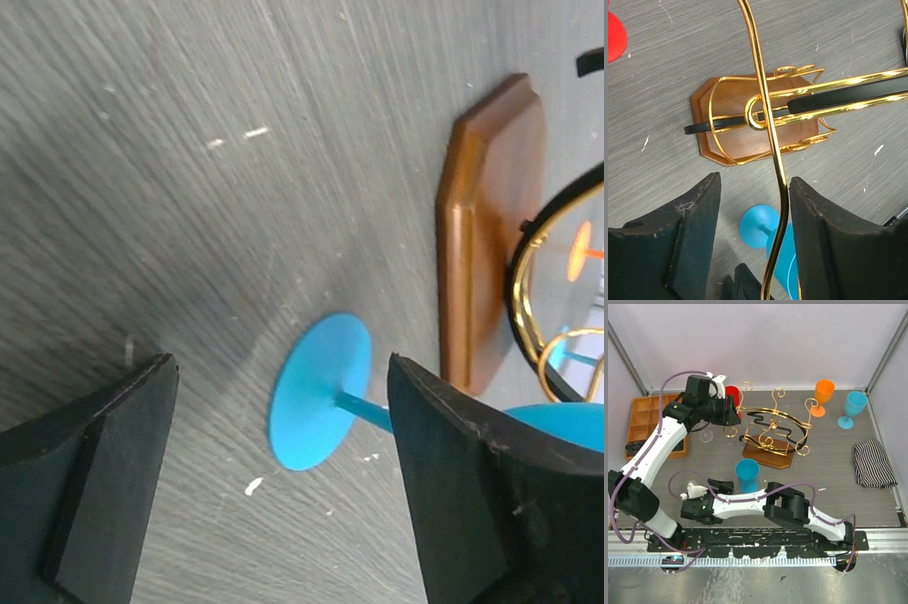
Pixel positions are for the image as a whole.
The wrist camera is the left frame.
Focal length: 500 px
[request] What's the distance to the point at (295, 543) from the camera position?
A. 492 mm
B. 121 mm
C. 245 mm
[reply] C
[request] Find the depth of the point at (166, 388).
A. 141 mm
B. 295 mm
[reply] A
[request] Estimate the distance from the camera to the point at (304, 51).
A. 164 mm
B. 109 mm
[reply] A
